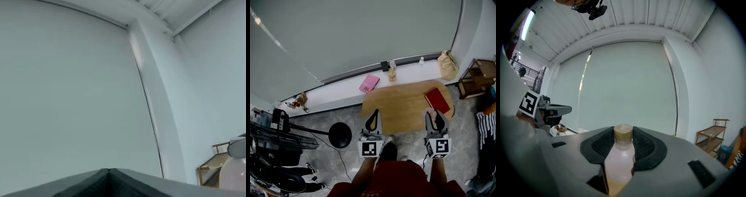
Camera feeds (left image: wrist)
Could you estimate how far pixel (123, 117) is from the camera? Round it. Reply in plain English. That's 1.03 meters.
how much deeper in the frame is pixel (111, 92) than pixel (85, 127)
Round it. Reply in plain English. It's 0.26 meters deeper.
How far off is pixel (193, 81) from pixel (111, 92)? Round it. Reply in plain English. About 1.58 meters.
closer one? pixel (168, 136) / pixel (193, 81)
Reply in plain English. Pretty sure it's pixel (168, 136).
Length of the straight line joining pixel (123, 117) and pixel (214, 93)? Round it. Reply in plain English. Somewhere around 1.55 meters.
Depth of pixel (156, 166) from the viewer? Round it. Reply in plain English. About 1.07 meters.
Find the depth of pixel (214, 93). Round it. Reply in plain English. It's 1.70 meters away.
